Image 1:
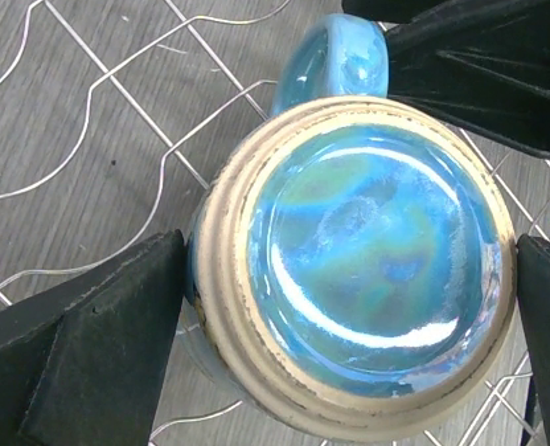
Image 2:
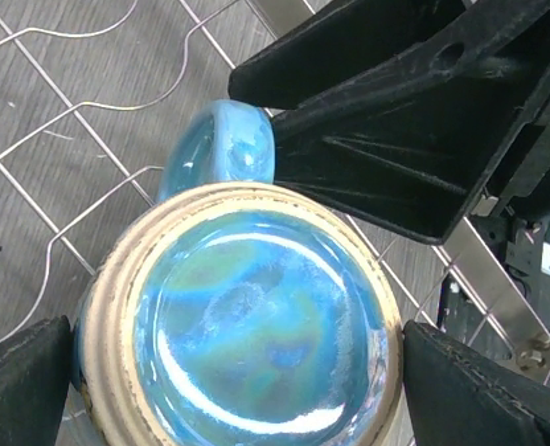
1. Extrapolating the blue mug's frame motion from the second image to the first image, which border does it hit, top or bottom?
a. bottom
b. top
b.
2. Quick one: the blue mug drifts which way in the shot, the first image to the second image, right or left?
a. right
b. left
b.
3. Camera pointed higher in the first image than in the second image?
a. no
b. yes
a.
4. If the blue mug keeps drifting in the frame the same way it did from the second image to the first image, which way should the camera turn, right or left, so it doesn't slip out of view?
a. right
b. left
a.
